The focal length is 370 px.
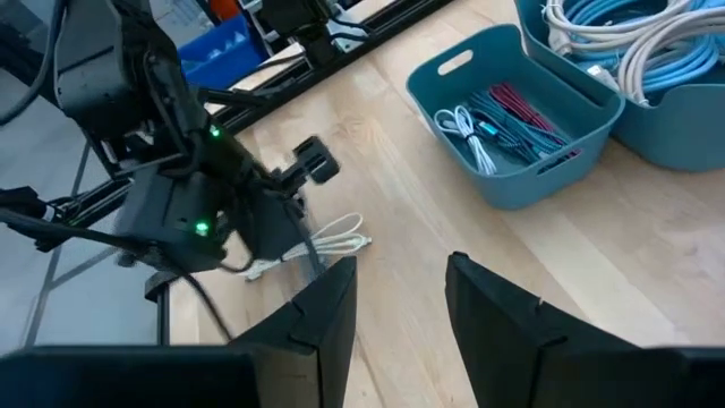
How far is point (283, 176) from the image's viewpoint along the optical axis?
39.4cm

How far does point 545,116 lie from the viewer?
0.413m

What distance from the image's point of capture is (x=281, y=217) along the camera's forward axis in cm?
33.8

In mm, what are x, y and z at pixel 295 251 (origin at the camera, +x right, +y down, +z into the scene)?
(-84, 54, 446)

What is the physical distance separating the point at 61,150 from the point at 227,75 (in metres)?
2.116

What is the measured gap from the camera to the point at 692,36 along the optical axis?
0.348 meters

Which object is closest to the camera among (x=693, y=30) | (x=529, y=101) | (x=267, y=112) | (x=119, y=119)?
(x=119, y=119)

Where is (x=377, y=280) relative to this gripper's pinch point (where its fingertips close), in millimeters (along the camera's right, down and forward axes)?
(4, 60, 285)

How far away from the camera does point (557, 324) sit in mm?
64

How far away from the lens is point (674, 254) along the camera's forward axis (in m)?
0.303

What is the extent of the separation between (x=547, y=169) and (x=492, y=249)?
93mm

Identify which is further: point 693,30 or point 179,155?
point 693,30

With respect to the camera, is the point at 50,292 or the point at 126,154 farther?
the point at 50,292

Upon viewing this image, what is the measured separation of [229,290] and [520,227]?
0.354 metres

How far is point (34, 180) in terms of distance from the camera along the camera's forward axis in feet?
9.886

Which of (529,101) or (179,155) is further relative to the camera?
(529,101)

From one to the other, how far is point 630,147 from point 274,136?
1.609ft

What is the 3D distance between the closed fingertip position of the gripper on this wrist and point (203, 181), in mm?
221

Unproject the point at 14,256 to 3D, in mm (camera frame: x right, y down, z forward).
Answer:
(-2359, 335, 2445)

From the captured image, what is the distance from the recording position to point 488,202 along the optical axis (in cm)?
38.3

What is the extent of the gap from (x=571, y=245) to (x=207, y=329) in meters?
0.413

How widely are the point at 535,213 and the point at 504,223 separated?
3.1cm

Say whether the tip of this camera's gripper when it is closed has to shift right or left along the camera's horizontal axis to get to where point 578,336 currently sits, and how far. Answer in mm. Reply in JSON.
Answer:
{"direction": "right", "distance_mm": 25}

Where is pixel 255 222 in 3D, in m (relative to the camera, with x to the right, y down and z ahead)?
(-0.101, 0.015, 0.339)

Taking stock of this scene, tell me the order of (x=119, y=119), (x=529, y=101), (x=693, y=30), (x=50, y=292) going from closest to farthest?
(x=119, y=119), (x=693, y=30), (x=529, y=101), (x=50, y=292)

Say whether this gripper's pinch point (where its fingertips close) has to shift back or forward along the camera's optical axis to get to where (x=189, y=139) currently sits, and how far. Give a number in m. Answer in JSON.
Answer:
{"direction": "forward", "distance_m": 0.155}

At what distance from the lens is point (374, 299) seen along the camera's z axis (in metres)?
0.383
